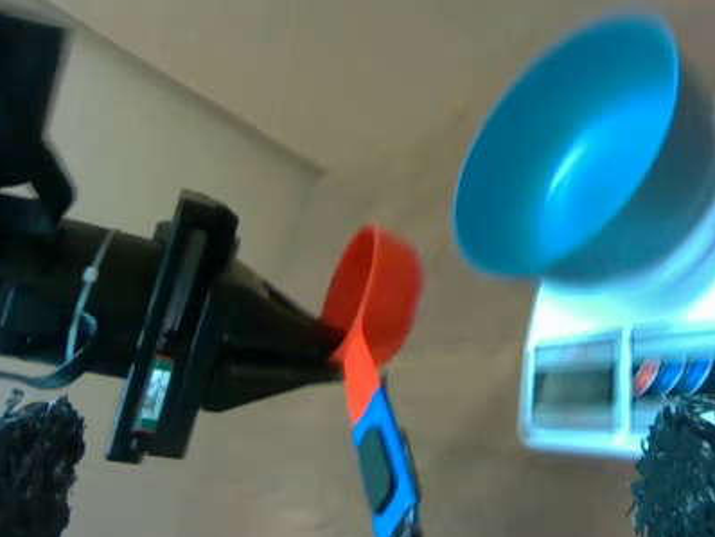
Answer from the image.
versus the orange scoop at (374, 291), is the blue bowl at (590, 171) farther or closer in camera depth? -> farther
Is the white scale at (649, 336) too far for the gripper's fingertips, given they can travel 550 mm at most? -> no
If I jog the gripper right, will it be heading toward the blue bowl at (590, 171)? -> yes
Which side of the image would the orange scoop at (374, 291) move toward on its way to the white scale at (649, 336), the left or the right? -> right
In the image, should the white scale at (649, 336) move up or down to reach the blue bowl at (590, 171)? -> up
